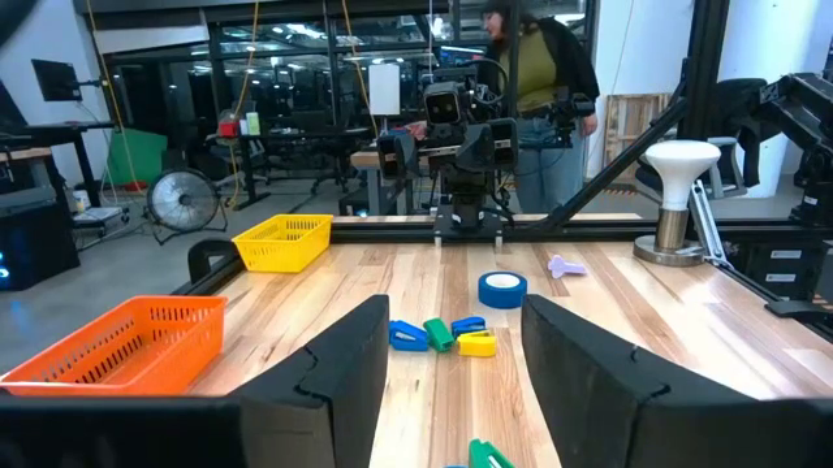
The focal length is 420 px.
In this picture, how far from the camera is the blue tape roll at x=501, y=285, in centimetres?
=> About 53.6 centimetres
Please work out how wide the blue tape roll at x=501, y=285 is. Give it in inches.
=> About 2.3 inches
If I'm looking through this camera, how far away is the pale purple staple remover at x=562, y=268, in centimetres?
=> About 62.1 centimetres
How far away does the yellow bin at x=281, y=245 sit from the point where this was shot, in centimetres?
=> About 64.1 centimetres
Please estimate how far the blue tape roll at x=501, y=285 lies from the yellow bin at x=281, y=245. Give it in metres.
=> About 0.335 metres
